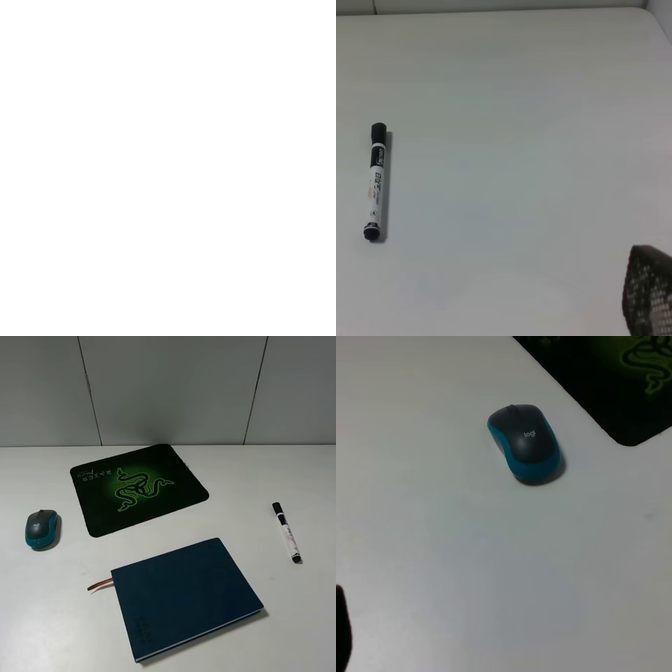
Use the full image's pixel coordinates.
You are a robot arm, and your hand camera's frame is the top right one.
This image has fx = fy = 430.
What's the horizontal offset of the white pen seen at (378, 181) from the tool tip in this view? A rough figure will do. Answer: From here, 7 centimeters left.
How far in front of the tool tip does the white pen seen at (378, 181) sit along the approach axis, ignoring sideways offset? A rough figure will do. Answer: The white pen seen at (378, 181) is 30 centimeters ahead.
